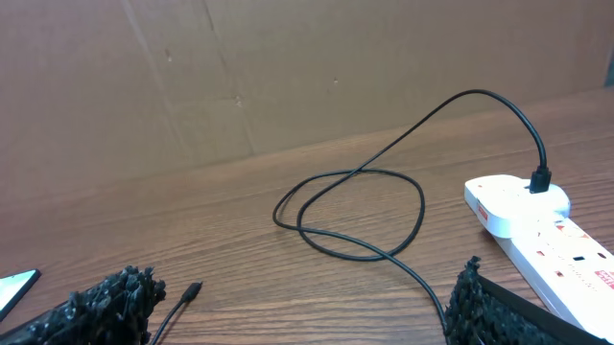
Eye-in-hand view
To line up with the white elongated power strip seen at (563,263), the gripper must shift right.
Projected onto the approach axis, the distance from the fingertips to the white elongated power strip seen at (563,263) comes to 13 cm.
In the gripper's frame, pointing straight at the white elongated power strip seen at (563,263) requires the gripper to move down.
